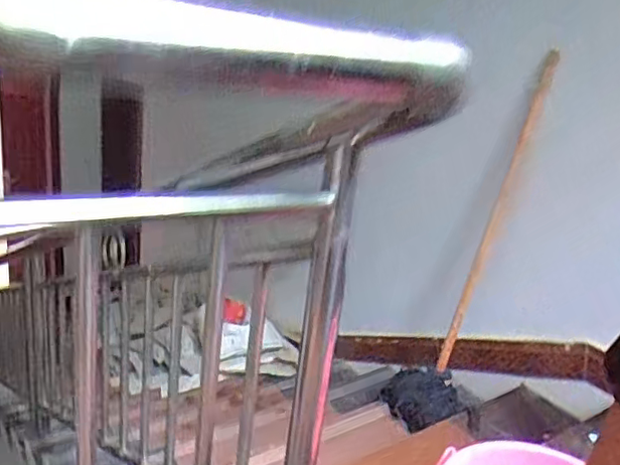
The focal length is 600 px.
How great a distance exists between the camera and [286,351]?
2796 millimetres

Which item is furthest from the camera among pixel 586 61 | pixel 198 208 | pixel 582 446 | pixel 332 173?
pixel 586 61

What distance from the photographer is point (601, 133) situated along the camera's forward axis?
168.7cm

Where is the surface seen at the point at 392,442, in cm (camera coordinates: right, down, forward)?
(24.1, 61.6, 176.0)

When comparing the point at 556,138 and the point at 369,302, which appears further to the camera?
the point at 369,302

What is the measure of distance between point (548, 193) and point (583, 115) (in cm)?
24.3

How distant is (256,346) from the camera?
0.94m

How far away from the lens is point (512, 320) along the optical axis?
1.87 m

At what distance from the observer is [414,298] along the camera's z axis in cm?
213.2

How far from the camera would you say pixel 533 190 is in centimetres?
177.4

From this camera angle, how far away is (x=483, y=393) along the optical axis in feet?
6.24

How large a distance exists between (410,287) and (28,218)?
167.6 centimetres

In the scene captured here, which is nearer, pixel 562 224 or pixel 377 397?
pixel 562 224

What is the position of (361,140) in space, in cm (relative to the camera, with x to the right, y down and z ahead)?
(5.9, -10.5, 68.1)

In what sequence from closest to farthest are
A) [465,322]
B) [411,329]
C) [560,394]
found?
[560,394] → [465,322] → [411,329]

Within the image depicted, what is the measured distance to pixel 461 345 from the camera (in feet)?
6.96

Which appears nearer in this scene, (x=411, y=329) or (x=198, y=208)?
(x=198, y=208)

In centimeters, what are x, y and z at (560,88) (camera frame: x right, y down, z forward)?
(68.3, -39.5, 163.7)

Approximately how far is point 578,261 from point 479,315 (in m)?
0.34

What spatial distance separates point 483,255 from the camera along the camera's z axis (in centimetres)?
186.7

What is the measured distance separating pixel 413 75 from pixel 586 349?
154.3 cm

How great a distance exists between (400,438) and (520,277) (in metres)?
0.61

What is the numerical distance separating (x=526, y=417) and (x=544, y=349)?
0.24 meters
